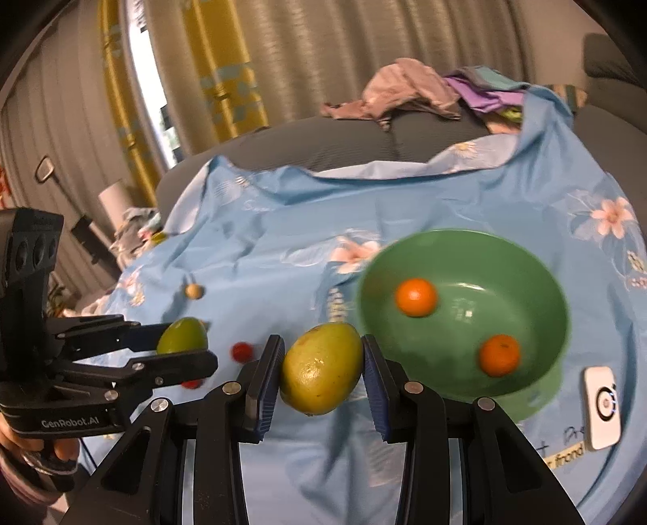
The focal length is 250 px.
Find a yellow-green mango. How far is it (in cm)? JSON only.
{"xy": [321, 369], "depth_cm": 9.3}
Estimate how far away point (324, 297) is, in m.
0.305
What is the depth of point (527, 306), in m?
0.202
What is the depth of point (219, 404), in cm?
6.8
